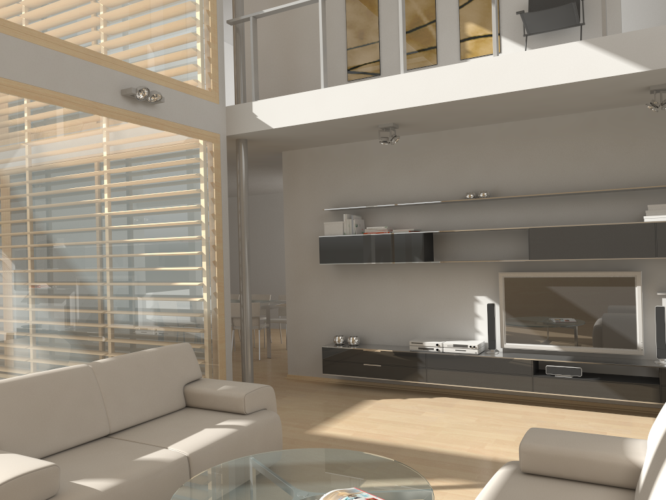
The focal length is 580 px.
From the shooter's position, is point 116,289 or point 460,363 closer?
point 116,289

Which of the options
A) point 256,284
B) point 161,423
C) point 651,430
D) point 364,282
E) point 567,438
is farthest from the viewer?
point 256,284

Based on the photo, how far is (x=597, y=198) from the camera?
5.25m

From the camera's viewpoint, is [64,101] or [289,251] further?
[289,251]

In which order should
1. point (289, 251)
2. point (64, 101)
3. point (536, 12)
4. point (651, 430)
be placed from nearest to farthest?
1. point (651, 430)
2. point (64, 101)
3. point (536, 12)
4. point (289, 251)

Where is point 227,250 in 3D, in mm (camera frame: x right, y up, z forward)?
(-1075, -3, 5867)

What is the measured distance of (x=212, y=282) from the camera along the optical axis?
5658mm

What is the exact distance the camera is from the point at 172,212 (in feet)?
17.1

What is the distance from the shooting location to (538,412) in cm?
515

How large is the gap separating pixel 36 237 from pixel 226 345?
2280mm

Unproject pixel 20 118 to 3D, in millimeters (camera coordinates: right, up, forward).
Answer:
(-2146, 900, 3961)

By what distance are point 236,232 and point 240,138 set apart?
6.08m

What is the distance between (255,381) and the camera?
22.0ft

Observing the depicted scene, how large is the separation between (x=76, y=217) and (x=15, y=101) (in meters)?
0.89

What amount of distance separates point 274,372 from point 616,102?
189 inches

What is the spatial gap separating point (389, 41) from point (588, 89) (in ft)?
7.86

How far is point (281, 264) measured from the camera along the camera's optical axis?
451 inches

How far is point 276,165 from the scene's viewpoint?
7.96 m

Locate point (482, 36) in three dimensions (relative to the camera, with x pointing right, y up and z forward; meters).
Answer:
(1.48, 2.12, 5.73)

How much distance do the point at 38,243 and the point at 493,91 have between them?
3613 mm

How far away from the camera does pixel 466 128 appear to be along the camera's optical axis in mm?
5828

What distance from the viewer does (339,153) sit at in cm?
652

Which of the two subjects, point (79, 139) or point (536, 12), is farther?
point (536, 12)
